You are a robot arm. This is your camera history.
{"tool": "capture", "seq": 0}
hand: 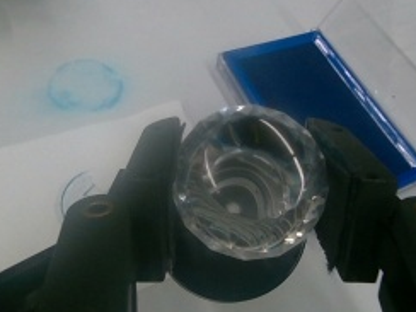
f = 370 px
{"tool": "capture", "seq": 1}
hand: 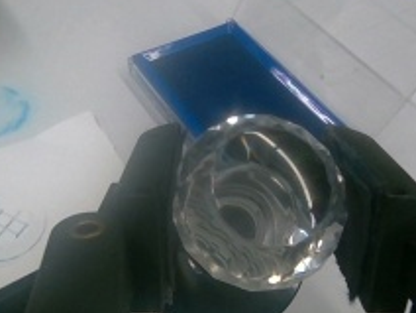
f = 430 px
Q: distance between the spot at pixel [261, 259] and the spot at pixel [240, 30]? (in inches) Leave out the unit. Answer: 9.8
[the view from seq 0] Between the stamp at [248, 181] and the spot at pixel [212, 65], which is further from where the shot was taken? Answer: spot at pixel [212, 65]
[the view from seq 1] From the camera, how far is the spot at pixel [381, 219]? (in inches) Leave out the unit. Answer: 3.0
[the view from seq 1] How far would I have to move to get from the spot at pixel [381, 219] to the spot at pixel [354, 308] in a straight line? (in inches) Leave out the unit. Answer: 6.1
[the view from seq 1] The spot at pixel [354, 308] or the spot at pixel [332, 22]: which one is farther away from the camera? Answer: spot at pixel [332, 22]
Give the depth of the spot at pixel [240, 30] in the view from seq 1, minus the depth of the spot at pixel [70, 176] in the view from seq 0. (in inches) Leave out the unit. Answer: 3.5
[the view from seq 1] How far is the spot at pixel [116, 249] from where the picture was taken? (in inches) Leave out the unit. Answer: 2.7
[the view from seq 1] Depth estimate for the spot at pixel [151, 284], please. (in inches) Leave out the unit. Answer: 3.1
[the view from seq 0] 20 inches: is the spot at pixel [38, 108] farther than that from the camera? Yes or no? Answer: No
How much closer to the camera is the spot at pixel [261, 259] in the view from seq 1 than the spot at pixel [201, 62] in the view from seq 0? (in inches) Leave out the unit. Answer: 7.5
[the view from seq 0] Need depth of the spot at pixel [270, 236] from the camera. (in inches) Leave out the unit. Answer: 3.3
